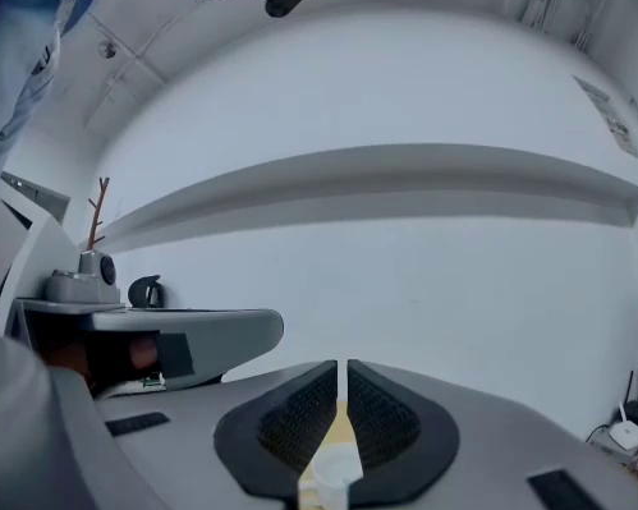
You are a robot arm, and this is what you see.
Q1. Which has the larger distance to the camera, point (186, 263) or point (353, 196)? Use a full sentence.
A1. Of point (186, 263) and point (353, 196), the more remote from the camera is point (186, 263).

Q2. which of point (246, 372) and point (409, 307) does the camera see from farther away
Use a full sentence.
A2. Between point (409, 307) and point (246, 372), the one that lies farther from the camera is point (246, 372).

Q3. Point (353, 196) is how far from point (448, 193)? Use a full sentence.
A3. Measured point to point, point (448, 193) and point (353, 196) are 33.3 cm apart.

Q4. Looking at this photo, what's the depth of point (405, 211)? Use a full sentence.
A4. Point (405, 211) lies at roughly 59.4 cm from the camera.

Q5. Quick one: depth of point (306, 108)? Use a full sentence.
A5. The range from the camera to point (306, 108) is 59.4 cm.

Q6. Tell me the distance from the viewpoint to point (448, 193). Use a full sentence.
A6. In this image, the depth of point (448, 193) is roughly 56.6 cm.

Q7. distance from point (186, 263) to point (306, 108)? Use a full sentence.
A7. distance from point (186, 263) to point (306, 108) is roughly 81.0 cm

